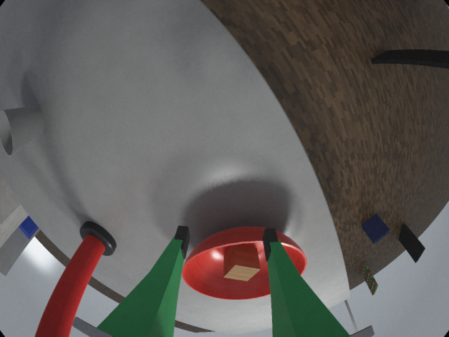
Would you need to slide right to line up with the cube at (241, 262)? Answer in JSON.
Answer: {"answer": true}
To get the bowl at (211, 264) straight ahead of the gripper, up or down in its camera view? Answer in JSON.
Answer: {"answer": "down"}
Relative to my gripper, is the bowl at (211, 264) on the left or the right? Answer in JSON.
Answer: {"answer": "left"}
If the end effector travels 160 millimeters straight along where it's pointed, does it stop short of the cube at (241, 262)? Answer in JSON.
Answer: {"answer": false}
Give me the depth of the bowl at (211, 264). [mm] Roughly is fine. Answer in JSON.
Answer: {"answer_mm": 279}
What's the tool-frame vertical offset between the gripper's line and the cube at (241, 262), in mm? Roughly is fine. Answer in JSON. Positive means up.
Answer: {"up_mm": -151}
